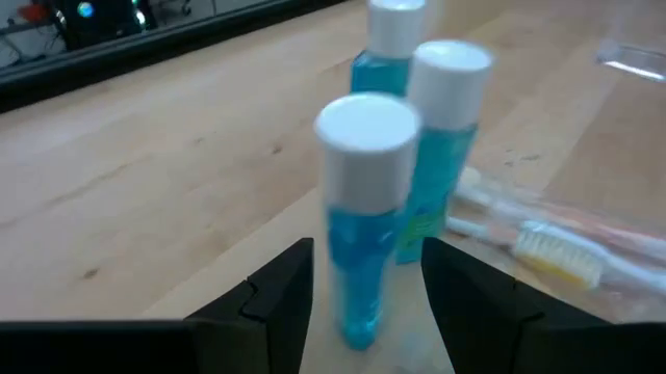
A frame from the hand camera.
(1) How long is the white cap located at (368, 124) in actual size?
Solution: 26 mm.
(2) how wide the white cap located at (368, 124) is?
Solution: 18 mm.
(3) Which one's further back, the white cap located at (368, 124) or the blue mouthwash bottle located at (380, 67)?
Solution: The blue mouthwash bottle.
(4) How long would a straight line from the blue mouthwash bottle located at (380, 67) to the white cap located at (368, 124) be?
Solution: 87 mm.
